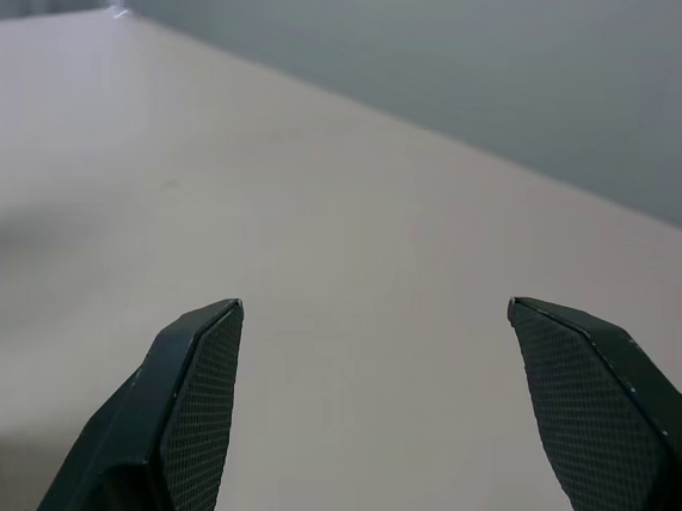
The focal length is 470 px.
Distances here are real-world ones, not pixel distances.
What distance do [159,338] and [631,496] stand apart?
0.237 feet

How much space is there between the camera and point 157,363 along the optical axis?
0.226ft

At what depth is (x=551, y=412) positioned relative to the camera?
0.087 m

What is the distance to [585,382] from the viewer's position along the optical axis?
0.247 feet

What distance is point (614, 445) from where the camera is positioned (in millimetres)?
68

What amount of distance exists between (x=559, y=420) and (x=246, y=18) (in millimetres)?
998

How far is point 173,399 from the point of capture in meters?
0.063

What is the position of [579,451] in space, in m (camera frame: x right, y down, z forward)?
(0.039, 0.032, 0.077)

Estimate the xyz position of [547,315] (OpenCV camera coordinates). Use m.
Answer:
(0.038, 0.011, 0.088)

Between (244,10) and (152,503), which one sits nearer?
(152,503)

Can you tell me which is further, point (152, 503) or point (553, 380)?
point (553, 380)

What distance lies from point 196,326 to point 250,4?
98.1 centimetres

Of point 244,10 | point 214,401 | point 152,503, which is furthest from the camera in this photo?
point 244,10

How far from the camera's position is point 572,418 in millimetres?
79

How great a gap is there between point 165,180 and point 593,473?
412 millimetres

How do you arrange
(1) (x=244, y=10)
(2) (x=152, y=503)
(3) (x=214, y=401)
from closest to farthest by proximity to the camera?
(2) (x=152, y=503)
(3) (x=214, y=401)
(1) (x=244, y=10)

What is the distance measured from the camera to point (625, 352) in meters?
0.073

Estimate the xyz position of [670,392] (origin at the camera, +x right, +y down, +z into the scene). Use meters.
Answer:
(0.046, 0.019, 0.067)

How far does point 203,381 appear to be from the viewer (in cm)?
7.3

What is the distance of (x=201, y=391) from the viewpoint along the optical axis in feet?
0.235
